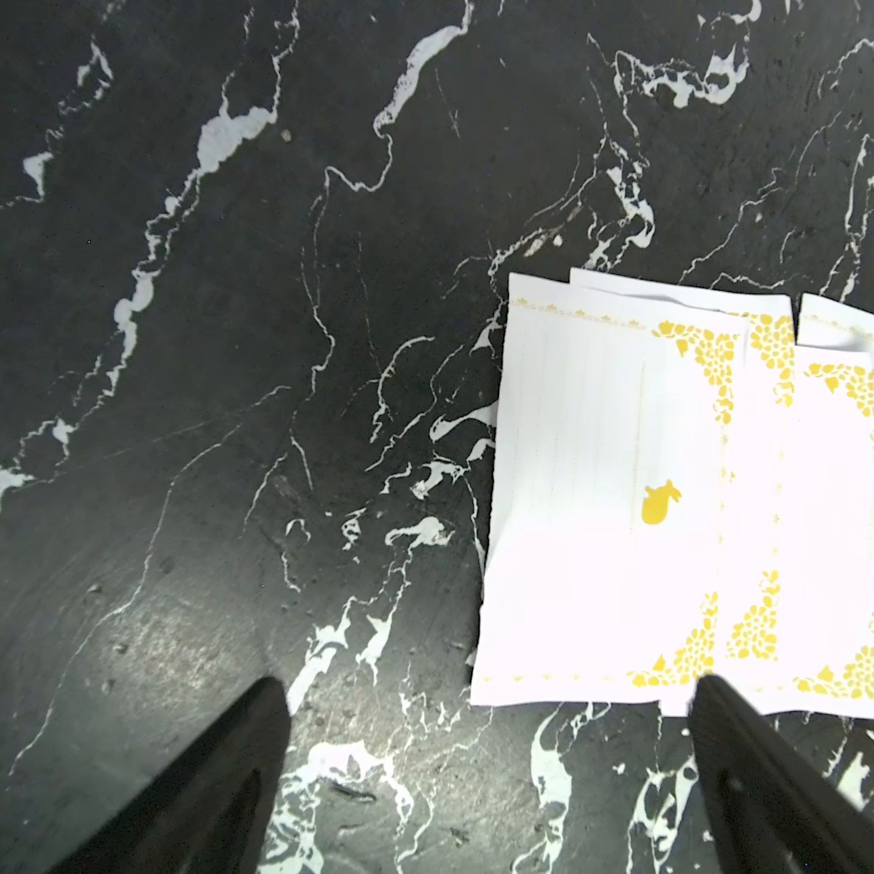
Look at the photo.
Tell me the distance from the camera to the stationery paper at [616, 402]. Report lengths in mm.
185

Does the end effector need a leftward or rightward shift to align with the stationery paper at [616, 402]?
right

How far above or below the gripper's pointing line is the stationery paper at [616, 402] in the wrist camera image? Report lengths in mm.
12 up

